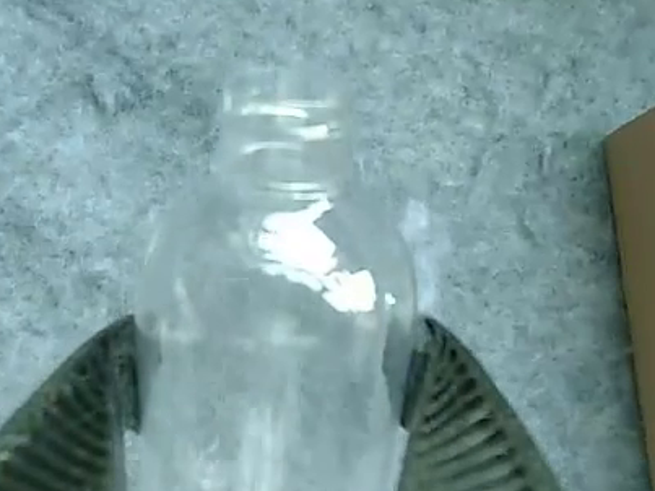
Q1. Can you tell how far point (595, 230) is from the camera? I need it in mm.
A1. About 255 mm.

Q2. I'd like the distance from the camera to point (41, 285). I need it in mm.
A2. Maybe 225 mm.

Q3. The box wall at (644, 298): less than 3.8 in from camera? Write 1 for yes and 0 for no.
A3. 0

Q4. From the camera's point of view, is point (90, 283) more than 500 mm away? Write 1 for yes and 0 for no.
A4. 0

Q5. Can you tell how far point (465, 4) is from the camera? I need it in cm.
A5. I'd estimate 25.9 cm.

